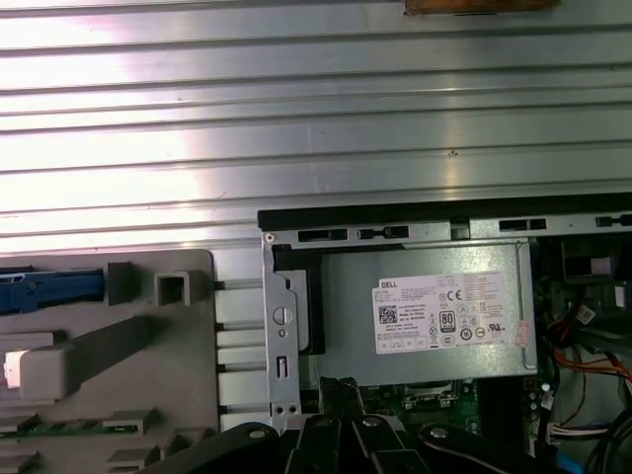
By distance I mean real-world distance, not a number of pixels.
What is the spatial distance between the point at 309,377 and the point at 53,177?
1.080 feet

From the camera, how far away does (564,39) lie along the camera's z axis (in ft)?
1.284

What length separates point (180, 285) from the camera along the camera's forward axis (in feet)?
1.172

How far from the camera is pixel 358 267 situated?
221 millimetres

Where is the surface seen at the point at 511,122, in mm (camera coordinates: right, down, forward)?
(195, -118, 388)

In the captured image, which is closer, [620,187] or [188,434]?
[188,434]

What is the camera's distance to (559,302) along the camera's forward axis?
1.178ft

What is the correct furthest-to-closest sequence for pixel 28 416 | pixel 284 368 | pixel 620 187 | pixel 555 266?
pixel 620 187 > pixel 28 416 > pixel 555 266 > pixel 284 368

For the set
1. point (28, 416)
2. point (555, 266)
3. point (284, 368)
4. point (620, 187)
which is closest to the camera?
point (284, 368)

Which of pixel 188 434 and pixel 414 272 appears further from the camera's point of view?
pixel 188 434

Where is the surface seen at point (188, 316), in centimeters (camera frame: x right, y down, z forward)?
(-12.1, 7.1, 37.0)

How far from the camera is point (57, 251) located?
0.375 metres

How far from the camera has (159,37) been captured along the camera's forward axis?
1.253 ft

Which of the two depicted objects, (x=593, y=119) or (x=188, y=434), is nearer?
(x=188, y=434)

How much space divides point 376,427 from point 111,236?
1.138 feet

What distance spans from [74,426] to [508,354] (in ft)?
1.209

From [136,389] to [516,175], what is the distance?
423 mm

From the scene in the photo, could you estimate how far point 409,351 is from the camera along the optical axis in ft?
0.725

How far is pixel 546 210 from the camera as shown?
21.5 centimetres

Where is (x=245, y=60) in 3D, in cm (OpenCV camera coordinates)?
(-7.0, -17.8, 38.3)

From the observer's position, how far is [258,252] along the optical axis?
1.240 feet

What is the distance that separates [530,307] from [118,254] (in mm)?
347

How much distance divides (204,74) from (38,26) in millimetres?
171
